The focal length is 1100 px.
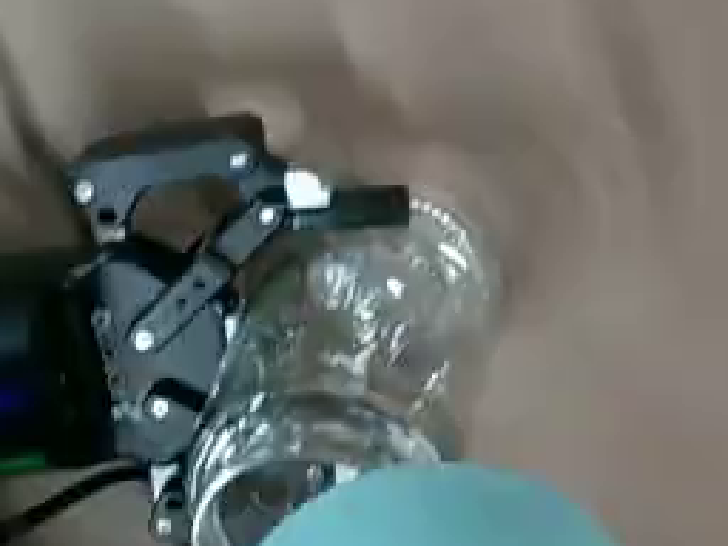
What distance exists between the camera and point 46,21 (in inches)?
15.33

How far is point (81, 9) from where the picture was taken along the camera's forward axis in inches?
15.23

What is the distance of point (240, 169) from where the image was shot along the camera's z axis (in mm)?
342

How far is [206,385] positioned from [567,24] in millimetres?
169

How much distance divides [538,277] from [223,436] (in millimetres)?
159

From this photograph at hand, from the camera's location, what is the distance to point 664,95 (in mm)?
369

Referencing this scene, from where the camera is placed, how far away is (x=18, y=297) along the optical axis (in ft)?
1.146

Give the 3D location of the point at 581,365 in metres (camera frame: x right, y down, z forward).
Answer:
(0.082, 0.035, 0.405)

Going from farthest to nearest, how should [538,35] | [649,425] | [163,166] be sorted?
[649,425] > [538,35] > [163,166]

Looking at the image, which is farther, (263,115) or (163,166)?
(263,115)

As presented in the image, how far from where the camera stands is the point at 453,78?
377 mm

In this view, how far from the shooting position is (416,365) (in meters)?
0.307

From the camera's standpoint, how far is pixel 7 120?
0.403 meters

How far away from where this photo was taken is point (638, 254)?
388 millimetres

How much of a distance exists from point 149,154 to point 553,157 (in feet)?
0.443

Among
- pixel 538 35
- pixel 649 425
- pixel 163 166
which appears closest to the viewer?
pixel 163 166

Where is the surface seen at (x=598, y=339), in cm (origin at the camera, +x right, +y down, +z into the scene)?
(8.7, 2.5, 40.0)

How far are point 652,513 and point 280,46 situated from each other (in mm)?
225

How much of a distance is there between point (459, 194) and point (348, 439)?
0.479ft

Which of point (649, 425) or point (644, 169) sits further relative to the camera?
point (649, 425)

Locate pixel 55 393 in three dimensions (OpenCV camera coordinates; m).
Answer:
(-0.095, 0.038, 0.355)

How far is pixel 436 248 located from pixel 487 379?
0.209 feet
